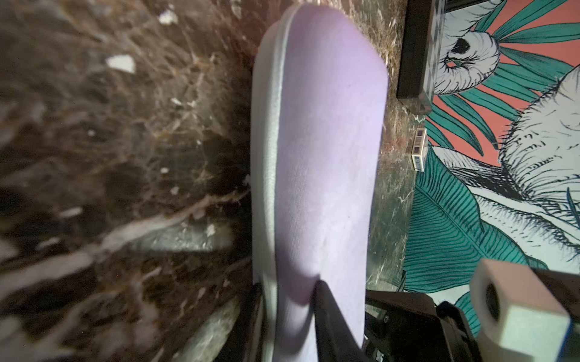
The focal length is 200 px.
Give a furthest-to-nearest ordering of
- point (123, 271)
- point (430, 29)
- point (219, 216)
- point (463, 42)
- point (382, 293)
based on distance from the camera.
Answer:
point (463, 42)
point (430, 29)
point (382, 293)
point (219, 216)
point (123, 271)

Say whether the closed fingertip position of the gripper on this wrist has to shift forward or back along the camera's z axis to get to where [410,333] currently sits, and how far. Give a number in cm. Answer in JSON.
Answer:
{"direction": "forward", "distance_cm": 7.2}

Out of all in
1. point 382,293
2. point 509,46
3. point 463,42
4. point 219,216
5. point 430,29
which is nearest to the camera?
point 219,216

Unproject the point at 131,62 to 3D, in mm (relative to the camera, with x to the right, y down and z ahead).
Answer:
(-44, -31, 59)

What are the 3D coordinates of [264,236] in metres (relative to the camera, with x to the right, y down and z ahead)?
(-0.008, 0.022, 0.080)

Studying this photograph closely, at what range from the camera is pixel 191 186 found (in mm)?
76

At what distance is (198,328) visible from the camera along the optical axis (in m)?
0.086

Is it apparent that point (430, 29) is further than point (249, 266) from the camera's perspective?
Yes

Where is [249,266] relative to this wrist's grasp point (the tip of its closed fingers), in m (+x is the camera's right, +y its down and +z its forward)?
(-0.018, -0.007, 0.010)

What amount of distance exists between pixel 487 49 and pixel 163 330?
0.821 metres

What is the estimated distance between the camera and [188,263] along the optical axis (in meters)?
0.079

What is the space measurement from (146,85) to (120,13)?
17mm

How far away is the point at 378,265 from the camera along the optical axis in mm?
331

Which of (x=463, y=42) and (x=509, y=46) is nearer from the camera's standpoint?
(x=509, y=46)

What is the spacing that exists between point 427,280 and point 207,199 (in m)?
0.724

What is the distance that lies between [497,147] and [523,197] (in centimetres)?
12.2

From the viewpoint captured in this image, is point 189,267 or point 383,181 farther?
point 383,181

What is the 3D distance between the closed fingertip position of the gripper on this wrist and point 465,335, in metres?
0.159

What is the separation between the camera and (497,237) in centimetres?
50.1

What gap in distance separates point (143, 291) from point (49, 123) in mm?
53

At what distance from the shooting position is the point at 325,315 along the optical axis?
0.072 meters

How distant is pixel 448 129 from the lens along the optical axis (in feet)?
1.880

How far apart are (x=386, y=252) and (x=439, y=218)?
328 mm

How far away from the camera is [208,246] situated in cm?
8.5

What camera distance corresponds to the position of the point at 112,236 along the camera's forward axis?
0.197 ft

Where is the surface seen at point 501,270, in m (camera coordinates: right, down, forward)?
(0.125, 0.052, 0.118)

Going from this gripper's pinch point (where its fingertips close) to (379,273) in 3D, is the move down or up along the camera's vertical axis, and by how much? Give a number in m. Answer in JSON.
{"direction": "down", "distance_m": 0.105}
